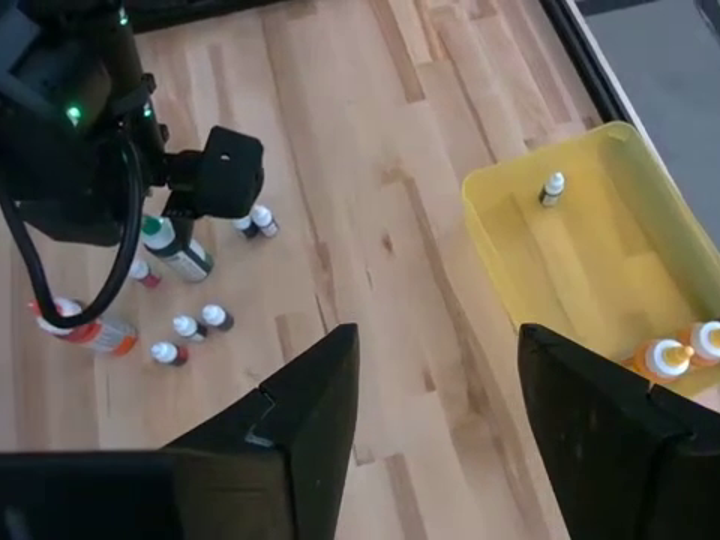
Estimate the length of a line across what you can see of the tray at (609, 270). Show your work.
Real size: about 20.1 cm
Edges: (496, 287), (688, 208)
Size in pixels = sqrt((688 - 496)^2 + (287 - 208)^2) = 208 px
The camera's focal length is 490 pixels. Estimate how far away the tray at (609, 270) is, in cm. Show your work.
Depth = focal length * real size / size in pixels = 490 * 20.1 / 208 = 47.4 cm
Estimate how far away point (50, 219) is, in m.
0.278
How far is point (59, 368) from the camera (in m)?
0.466
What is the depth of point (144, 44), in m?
0.608
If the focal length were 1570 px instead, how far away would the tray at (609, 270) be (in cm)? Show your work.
Depth = focal length * real size / size in pixels = 1570 * 20.1 / 208 = 151.7 cm
